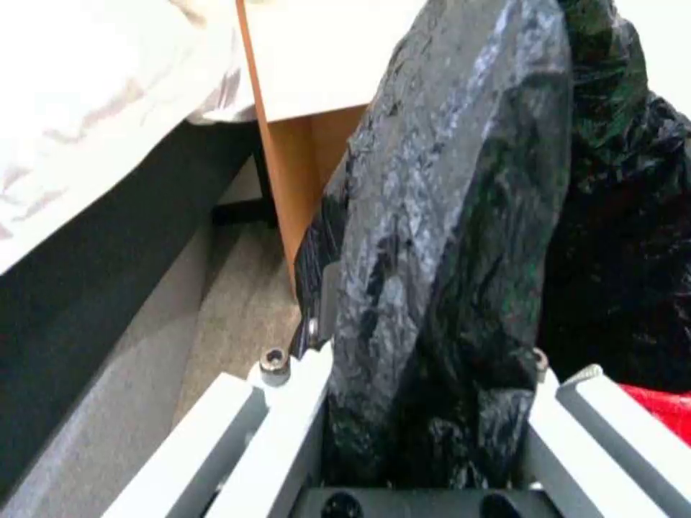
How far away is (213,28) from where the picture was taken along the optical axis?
392 mm

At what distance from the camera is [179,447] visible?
69 mm

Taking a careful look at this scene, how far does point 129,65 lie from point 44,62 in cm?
7.8

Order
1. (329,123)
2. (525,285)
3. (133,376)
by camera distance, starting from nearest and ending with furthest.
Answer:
1. (525,285)
2. (133,376)
3. (329,123)

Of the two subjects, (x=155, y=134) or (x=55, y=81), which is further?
(x=155, y=134)

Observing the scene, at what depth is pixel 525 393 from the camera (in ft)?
0.237

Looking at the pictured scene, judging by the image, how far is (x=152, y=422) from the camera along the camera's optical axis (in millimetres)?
451

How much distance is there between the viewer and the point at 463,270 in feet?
0.207

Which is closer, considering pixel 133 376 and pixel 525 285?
pixel 525 285

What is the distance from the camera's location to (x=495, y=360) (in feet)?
0.228

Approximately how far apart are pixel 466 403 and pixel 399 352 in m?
0.018

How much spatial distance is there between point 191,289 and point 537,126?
70.9 cm

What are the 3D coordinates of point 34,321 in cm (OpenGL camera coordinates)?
(-24.1, -3.7, -27.0)

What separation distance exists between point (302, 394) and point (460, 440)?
3.5 cm

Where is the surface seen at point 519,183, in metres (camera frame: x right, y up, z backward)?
(0.030, 0.010, -0.061)

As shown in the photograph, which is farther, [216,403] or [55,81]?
[55,81]

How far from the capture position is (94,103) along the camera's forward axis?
0.898 ft

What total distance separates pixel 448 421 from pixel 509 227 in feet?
0.106

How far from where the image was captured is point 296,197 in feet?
2.231

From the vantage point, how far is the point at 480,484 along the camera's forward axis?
0.074m

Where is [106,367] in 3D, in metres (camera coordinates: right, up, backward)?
(-0.245, -0.085, -0.358)

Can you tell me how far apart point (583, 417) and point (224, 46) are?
1.446 feet

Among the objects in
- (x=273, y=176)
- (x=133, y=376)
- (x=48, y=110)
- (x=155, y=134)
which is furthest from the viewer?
(x=273, y=176)
